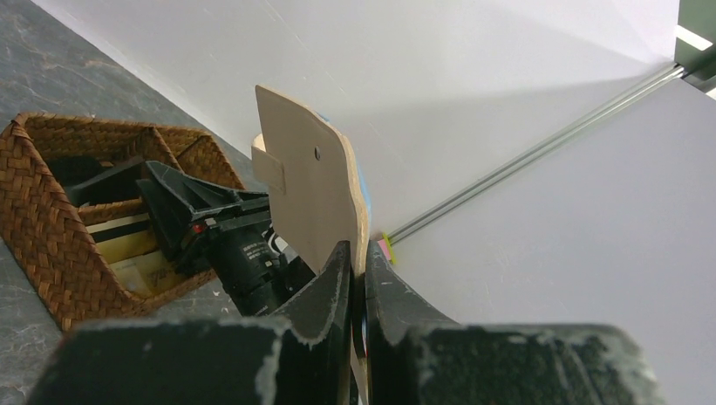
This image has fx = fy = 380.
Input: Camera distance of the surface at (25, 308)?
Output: 308 millimetres.
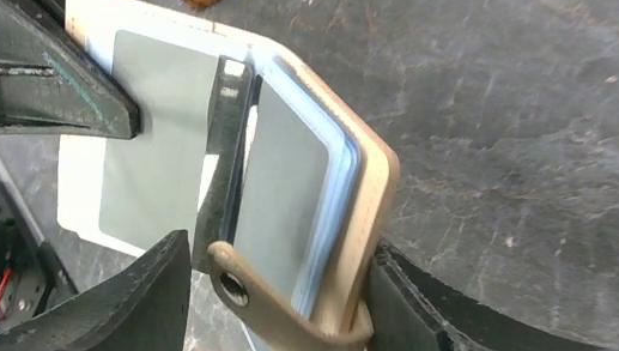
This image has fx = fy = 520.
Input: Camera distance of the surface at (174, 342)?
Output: 121 millimetres.
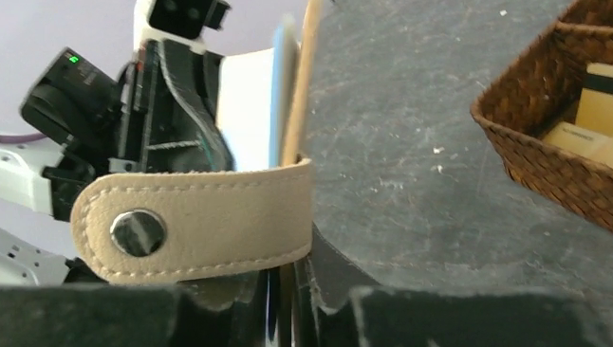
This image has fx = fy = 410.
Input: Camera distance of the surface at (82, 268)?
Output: 513 millimetres.
